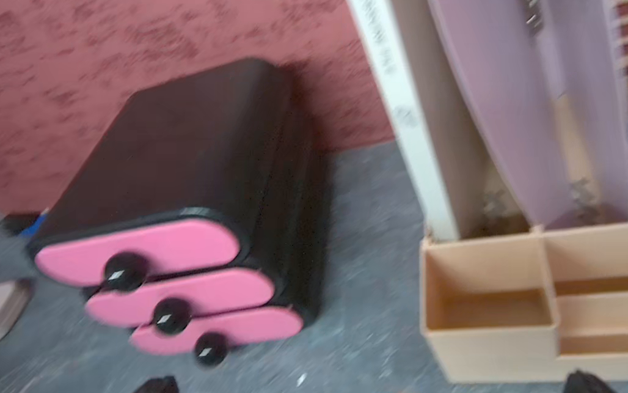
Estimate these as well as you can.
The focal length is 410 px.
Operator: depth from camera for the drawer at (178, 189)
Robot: Approximately 326 mm.
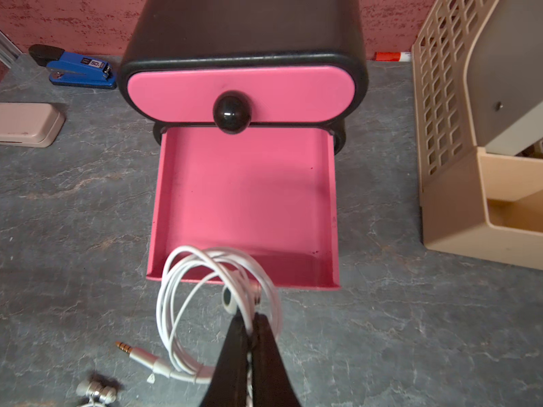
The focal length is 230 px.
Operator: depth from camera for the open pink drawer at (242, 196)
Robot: Approximately 247 mm.
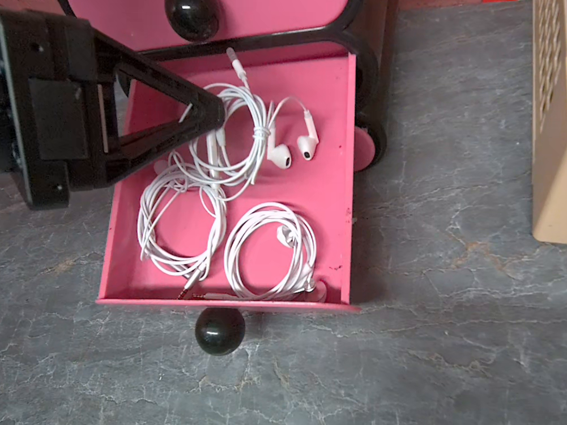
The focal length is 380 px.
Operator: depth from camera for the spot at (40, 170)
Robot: Approximately 171 mm.
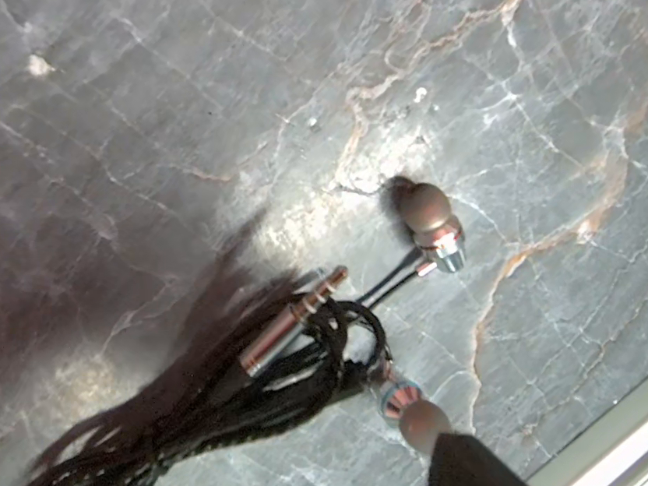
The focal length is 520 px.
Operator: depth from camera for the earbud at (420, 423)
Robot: Approximately 147 mm.
